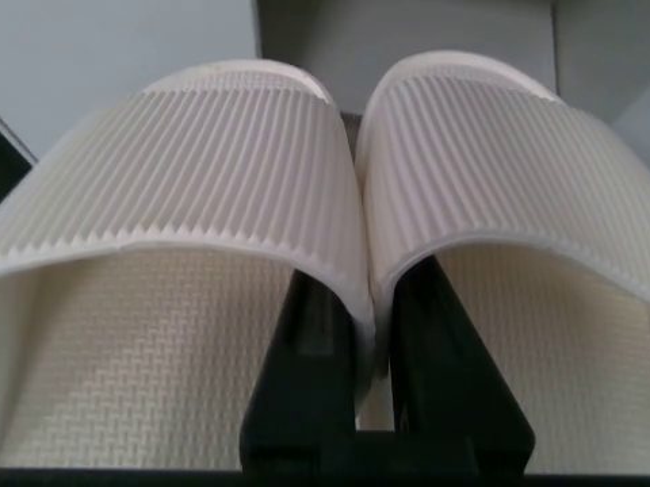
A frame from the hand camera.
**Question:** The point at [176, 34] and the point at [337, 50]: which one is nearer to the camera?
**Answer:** point at [176, 34]

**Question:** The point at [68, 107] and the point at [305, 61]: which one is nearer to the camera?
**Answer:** point at [68, 107]

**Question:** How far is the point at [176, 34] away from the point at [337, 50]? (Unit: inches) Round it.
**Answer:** 10

